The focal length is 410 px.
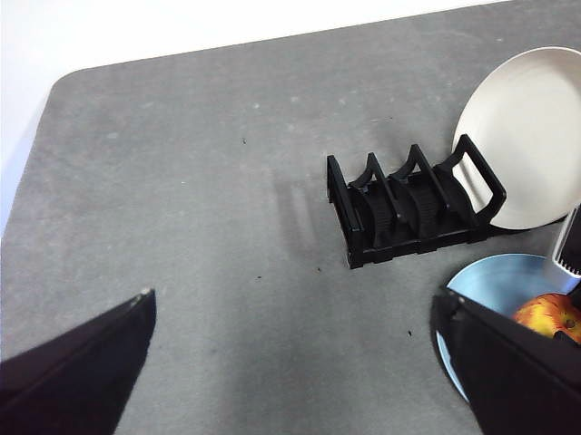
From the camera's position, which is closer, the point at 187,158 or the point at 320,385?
the point at 320,385

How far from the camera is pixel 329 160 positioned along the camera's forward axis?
0.504 metres

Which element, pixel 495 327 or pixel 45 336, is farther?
pixel 45 336

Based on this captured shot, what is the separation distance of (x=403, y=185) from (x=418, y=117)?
0.567ft

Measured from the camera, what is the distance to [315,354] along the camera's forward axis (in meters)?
0.440

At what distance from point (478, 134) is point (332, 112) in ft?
0.765

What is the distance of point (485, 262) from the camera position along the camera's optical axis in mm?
467

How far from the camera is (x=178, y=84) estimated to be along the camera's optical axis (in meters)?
0.754

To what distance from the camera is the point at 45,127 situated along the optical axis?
2.323ft

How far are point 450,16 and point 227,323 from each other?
0.734 m

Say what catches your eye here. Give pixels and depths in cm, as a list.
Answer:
- white plate (532, 128): 48.0 cm
- rack (408, 203): 52.6 cm
- blue plate (491, 281): 46.5 cm

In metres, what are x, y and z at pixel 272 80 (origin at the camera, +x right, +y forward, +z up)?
(-0.044, 0.739, 0.247)

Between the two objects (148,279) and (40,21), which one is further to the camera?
(40,21)

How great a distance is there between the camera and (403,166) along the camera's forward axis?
1.776 ft

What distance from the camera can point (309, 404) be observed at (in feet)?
1.349

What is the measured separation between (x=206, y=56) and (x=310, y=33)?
210 millimetres

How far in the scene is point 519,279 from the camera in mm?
465

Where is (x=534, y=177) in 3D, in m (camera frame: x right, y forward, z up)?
(0.269, 0.471, 0.047)
